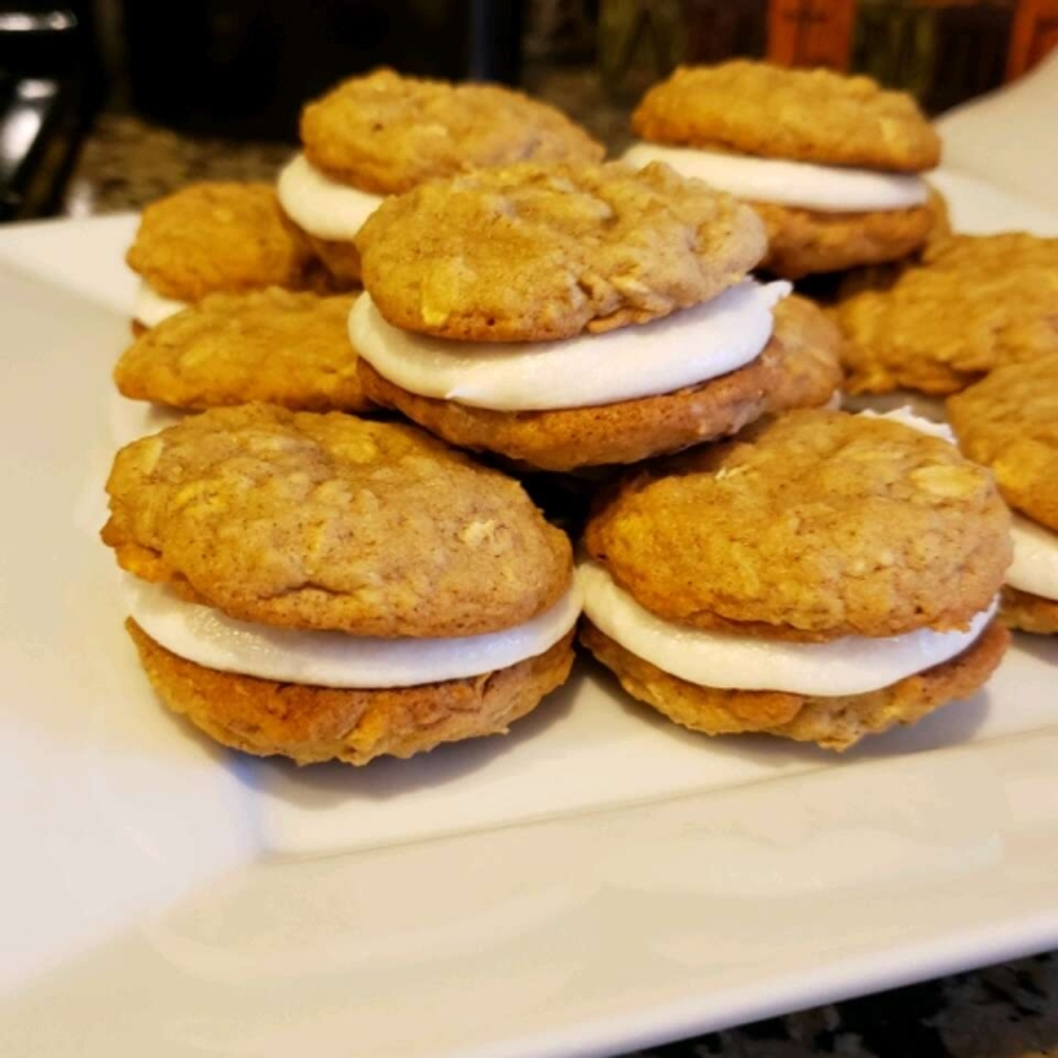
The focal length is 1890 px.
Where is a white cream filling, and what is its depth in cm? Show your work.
Pixel: (335, 646)
Edges: (134, 618), (547, 649)
Apparent size = sqrt((547 - 134)^2 + (649 - 618)^2) = 414 px
Real size: about 6.4 cm
Depth = focal length * real size / apparent size = 1890 * 6.4 / 414 = 29.2 cm
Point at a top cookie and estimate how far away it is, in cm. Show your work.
Pixel: (332, 524)
Edges: (110, 489), (568, 566)
Apparent size = sqrt((568 - 110)^2 + (566 - 489)^2) = 464 px
Real size: about 7.2 cm
Depth = focal length * real size / apparent size = 1890 * 7.2 / 464 = 29.3 cm
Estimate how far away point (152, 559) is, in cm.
29.4
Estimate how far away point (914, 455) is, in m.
0.318
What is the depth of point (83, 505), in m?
0.358
